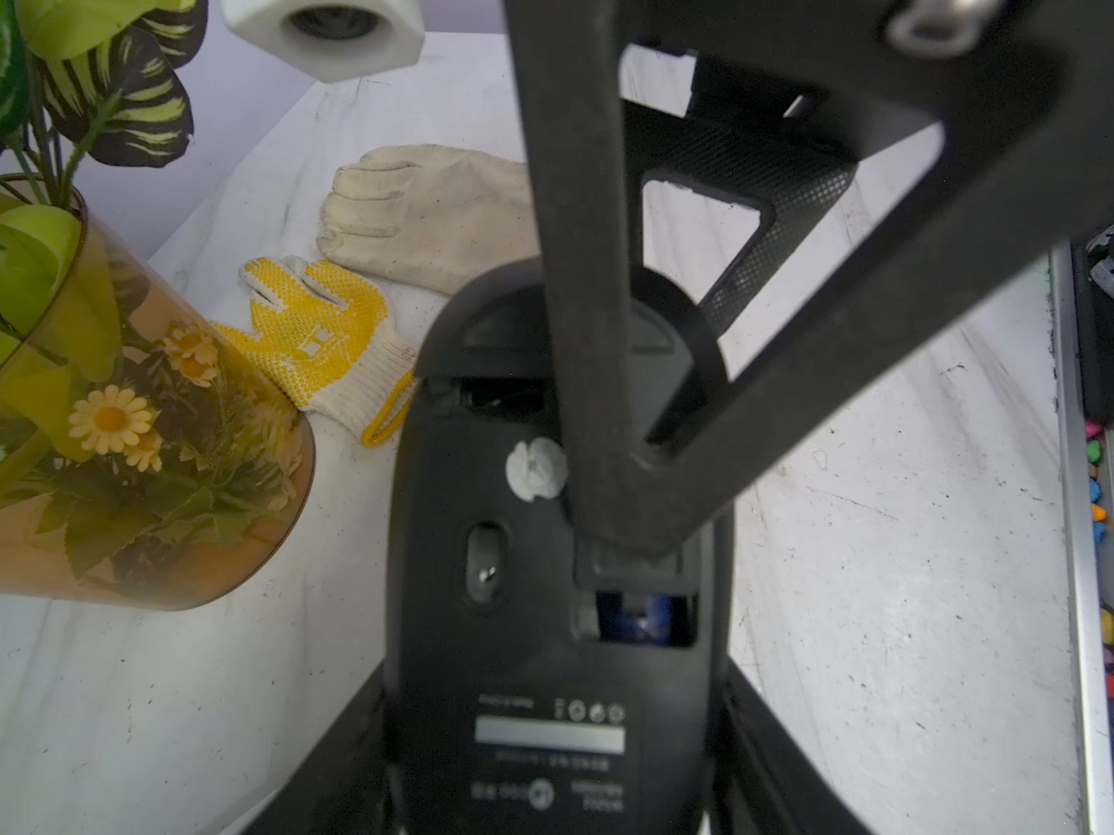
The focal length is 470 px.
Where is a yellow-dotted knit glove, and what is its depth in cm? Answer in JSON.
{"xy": [327, 346], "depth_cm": 35.3}
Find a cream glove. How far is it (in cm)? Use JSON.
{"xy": [429, 210], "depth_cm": 38.7}
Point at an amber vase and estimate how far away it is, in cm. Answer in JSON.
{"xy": [94, 518], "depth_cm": 20.2}
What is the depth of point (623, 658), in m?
0.070
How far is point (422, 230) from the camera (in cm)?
38.4
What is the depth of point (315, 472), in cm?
31.2
